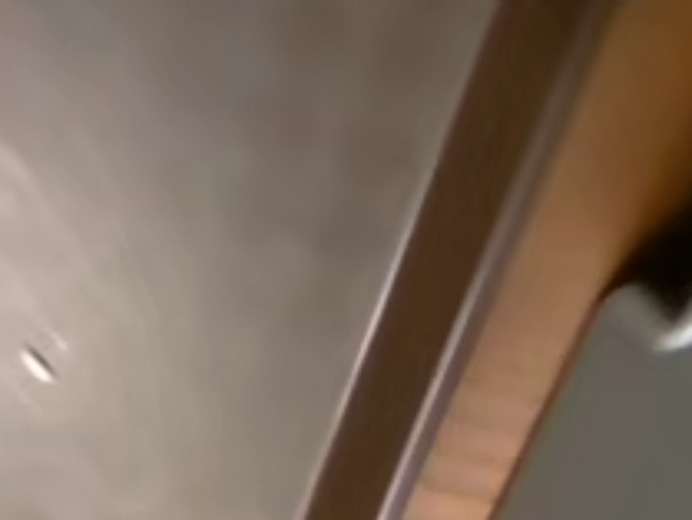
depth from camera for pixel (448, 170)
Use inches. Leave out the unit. 7.9
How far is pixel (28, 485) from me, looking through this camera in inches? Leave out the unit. 8.6
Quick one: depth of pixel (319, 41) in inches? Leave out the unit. 7.4
